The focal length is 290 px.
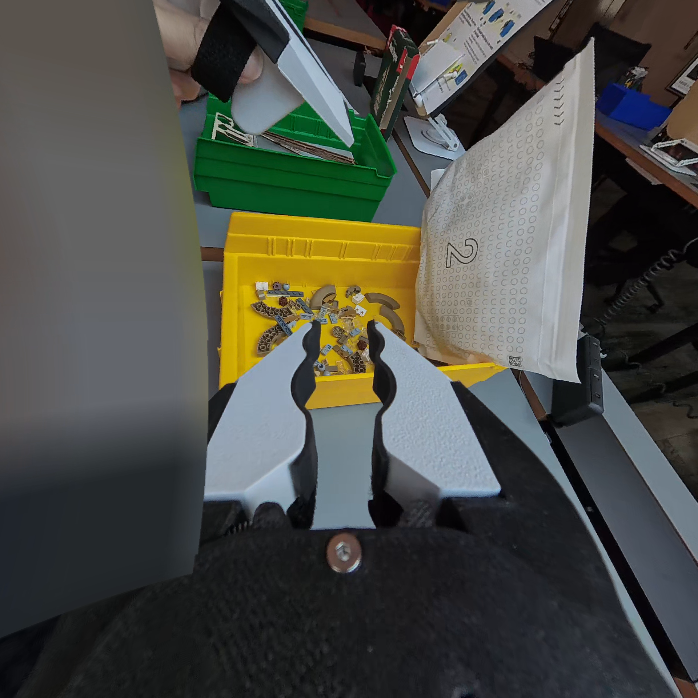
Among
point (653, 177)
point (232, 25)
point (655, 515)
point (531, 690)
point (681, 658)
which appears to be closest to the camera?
point (531, 690)

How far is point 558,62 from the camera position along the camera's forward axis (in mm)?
1569

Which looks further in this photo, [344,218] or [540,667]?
[344,218]

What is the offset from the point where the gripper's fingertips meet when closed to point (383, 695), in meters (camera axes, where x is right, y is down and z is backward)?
(0.006, 0.057, 0.116)

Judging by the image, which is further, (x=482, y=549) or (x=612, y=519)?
(x=612, y=519)

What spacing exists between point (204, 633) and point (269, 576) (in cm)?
1.0

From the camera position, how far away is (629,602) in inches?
11.48

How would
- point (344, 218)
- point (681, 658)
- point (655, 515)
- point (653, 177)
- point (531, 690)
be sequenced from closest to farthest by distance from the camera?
point (531, 690) → point (681, 658) → point (655, 515) → point (344, 218) → point (653, 177)

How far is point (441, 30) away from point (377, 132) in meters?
0.510

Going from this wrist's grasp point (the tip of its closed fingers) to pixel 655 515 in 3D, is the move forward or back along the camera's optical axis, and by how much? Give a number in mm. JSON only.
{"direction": "forward", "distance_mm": 197}

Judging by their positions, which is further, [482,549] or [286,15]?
[286,15]

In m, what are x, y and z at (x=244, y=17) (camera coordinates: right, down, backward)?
(-0.052, -0.164, -0.146)

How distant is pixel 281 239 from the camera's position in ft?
1.171

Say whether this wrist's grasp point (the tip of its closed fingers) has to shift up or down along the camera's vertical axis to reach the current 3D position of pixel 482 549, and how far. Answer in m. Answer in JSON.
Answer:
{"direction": "down", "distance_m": 0.048}

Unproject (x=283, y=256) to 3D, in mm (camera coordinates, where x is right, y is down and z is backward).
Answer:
(-84, -119, -376)

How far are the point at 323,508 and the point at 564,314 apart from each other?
0.272 m

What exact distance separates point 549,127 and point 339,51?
1295 mm

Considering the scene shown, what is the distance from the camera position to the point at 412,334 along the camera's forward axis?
1.368 ft

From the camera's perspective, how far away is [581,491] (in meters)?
0.357

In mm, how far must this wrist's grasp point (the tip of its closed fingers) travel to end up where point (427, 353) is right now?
261

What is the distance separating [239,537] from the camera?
52mm

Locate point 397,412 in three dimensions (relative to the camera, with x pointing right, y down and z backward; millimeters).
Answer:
(14, 18, -83)

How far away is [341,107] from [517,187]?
0.582 feet

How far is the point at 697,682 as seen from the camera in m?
0.268

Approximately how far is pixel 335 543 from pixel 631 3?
7849 millimetres

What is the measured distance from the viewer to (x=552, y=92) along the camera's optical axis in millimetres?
237

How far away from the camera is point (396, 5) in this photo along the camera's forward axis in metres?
3.613
